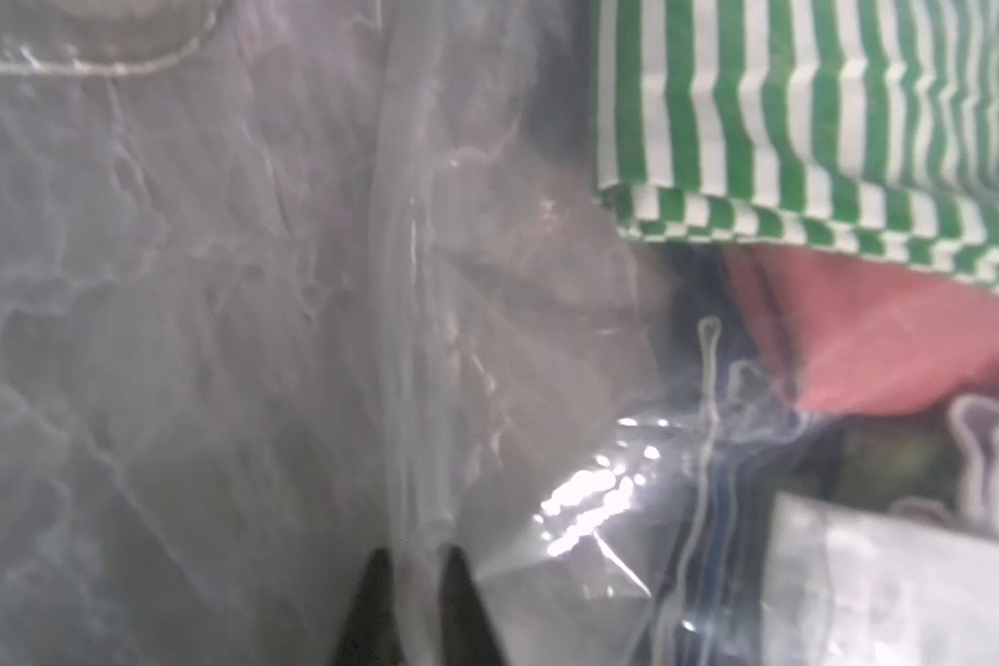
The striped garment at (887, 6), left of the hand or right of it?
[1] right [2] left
1
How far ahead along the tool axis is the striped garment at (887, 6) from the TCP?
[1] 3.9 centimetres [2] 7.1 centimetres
2
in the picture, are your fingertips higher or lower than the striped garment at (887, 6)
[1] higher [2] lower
2
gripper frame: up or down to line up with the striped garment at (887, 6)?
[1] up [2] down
1
